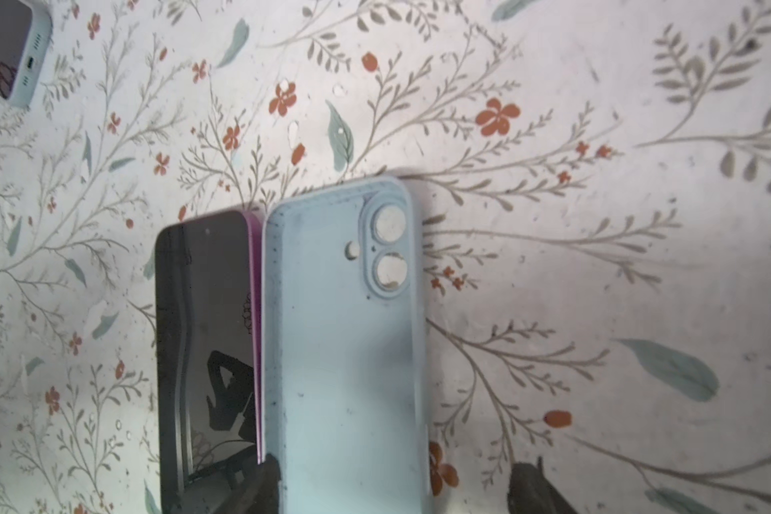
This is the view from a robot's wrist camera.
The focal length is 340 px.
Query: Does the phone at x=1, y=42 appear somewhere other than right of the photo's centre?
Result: yes
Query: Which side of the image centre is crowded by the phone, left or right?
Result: left
